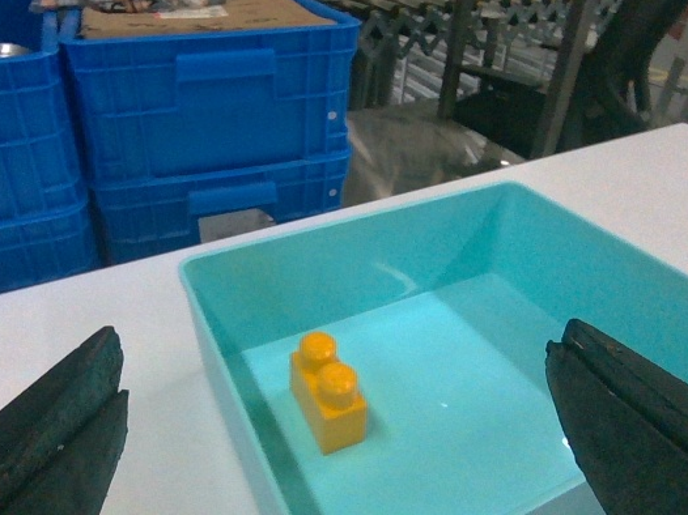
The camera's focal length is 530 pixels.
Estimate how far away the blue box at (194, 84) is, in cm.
58.2
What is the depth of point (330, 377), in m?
0.335
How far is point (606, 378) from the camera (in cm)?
8.5
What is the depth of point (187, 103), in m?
0.570
